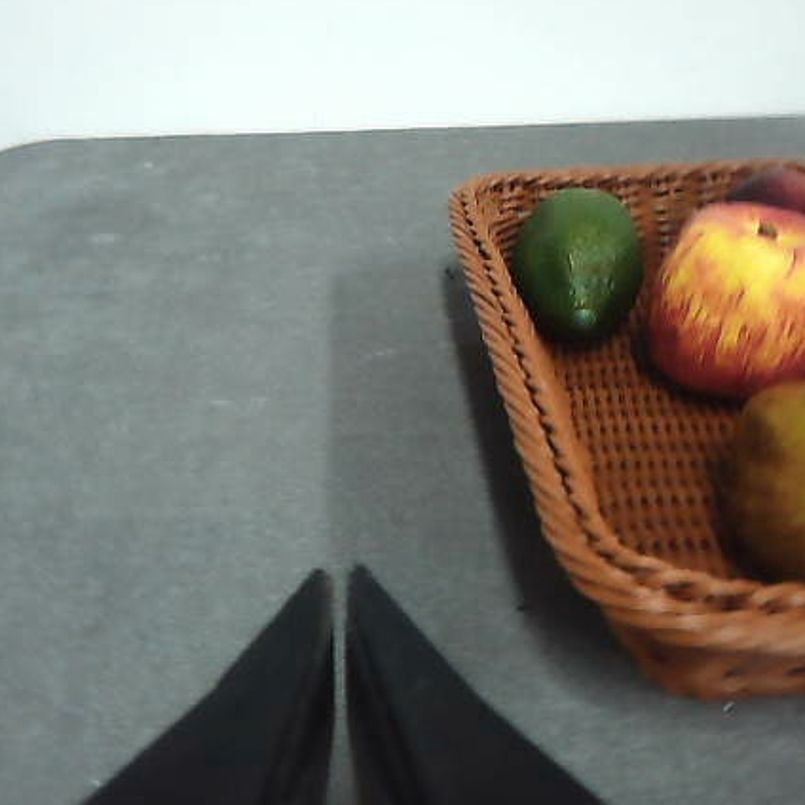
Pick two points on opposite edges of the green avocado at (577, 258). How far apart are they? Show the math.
True span ≈ 6.8 cm
Edge pixels: (546, 198), (615, 329)
Apparent span = √((615 − 546)² + (329 − 198)²) = 148 px
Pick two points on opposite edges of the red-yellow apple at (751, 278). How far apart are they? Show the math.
True span ≈ 7.5 cm
Edge pixels: (730, 394), (765, 206)
Apparent span = √((765 − 730)² + (394 − 206)²) = 191 px
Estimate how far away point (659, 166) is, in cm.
42.5
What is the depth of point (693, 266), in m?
0.318
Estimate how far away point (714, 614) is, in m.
0.193
